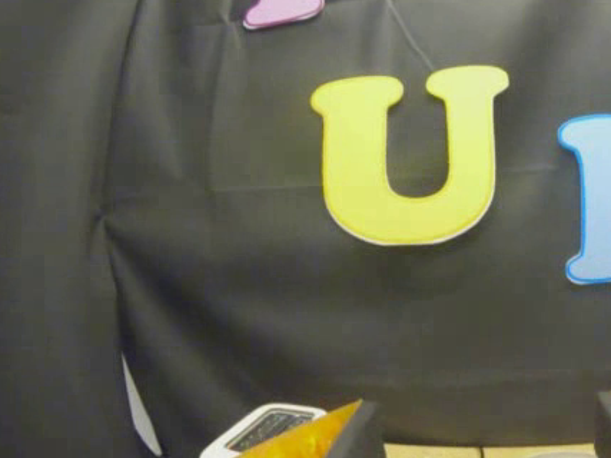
<question>Depth of point (246, 146) from the viewer?
1: 13.0 in
2: 36.9 in
3: 7.7 in
4: 21.9 in</question>
<answer>2: 36.9 in</answer>
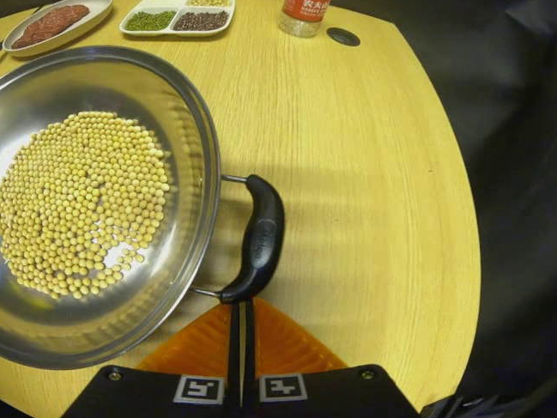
<question>Depth of point (360, 228) from the viewer?
1: 12.8 in
2: 8.9 in</question>
<answer>2: 8.9 in</answer>
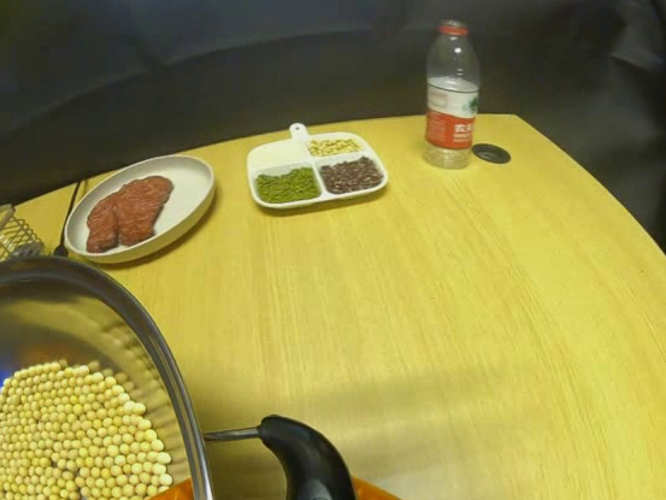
<question>Depth of point (136, 453) from the viewer?
1: 5.2 in
2: 3.0 in</question>
<answer>1: 5.2 in</answer>
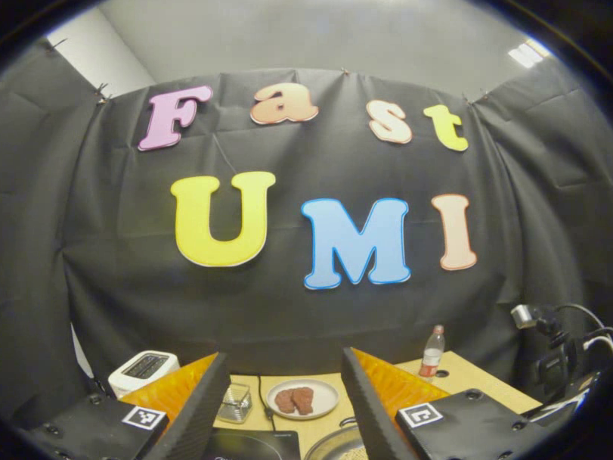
<question>Depth of point (322, 214) from the viewer?
1: 32.1 in
2: 4.4 in
3: 8.5 in
4: 16.6 in</question>
<answer>1: 32.1 in</answer>
